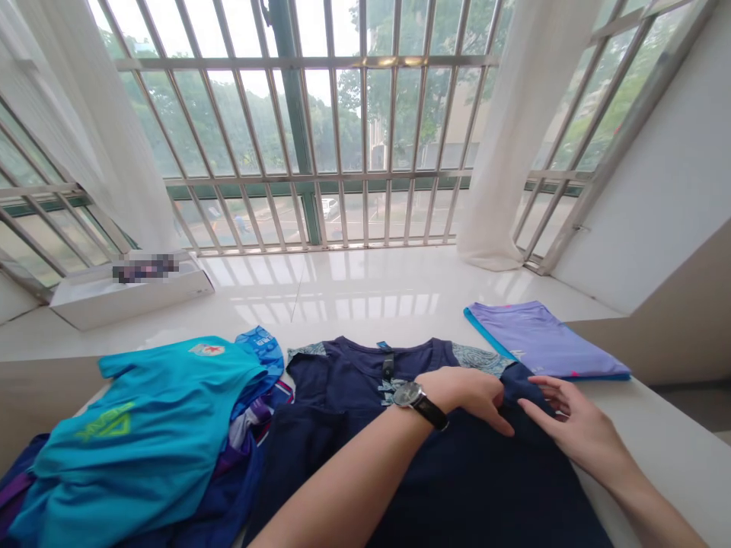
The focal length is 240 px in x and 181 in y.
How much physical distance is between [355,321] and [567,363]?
4.179 feet

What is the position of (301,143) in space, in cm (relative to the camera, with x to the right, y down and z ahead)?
(-24.2, -64.9, 87.5)

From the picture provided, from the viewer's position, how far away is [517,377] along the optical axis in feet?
1.23

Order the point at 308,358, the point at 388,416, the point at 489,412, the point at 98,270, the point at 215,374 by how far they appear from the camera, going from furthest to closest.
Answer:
1. the point at 98,270
2. the point at 308,358
3. the point at 215,374
4. the point at 489,412
5. the point at 388,416

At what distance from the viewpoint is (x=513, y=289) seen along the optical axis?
1076mm

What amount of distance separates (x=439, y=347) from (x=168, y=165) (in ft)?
3.92

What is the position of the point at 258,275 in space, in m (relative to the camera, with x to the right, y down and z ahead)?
(-0.601, 0.012, 1.295)

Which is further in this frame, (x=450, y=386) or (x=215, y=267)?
(x=215, y=267)

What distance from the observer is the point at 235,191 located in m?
0.94

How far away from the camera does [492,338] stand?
1.607 feet

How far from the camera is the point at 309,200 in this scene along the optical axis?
40.70 inches

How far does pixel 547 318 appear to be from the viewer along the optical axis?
51.9 cm

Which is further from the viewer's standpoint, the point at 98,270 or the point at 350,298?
the point at 350,298

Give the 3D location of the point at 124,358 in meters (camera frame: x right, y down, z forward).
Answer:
(-0.423, 0.195, 0.395)

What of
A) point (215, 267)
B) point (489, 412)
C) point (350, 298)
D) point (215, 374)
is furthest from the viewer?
point (350, 298)

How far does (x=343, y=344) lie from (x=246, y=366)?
18.0 centimetres

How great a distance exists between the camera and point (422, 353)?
18.11 inches

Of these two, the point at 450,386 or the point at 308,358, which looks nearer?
the point at 450,386

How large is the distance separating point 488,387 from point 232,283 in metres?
1.40

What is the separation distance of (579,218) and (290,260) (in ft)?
3.85

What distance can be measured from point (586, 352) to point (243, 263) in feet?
4.33

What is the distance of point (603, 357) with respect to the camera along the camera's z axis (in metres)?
0.41

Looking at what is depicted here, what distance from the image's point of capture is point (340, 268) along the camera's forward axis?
1265 mm
